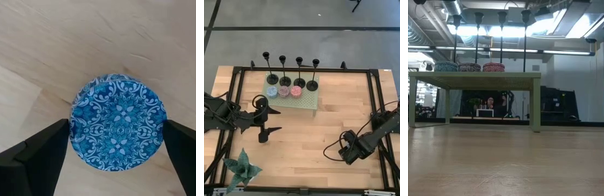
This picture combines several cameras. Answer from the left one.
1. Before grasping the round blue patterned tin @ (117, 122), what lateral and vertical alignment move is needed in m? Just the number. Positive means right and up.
-0.001, +0.006
